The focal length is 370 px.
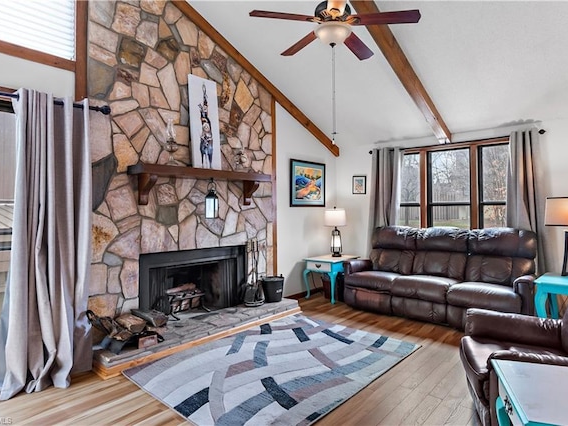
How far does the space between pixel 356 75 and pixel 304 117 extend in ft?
4.00

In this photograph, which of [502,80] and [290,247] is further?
[290,247]

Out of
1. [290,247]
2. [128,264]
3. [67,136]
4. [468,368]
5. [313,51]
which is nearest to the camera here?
[468,368]

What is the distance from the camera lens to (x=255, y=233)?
15.4 feet

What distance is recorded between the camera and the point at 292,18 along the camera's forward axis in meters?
2.54

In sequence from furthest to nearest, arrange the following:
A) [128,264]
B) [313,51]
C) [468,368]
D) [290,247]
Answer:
[290,247], [313,51], [128,264], [468,368]

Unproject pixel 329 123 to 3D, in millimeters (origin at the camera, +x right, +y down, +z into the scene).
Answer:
(686, -1346, 5499)

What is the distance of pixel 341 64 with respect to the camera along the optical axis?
426cm

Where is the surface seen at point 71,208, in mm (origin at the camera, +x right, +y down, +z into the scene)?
(-1684, -36, 2928)

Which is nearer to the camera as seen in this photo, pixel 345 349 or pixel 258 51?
pixel 345 349

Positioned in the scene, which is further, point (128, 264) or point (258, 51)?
point (258, 51)

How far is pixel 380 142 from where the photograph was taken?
5.59 m

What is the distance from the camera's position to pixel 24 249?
8.82 ft

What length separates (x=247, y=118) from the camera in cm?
464

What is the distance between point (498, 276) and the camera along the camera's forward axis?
411 centimetres

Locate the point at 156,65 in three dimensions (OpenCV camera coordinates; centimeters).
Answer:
(-129, -150, 373)

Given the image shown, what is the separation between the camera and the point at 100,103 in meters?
3.30

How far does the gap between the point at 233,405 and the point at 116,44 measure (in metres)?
3.24

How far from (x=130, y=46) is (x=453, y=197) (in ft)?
14.4

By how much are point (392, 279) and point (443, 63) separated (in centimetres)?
247

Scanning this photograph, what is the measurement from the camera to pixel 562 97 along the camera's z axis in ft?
12.7

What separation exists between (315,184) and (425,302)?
2.41m

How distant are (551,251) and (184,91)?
179 inches
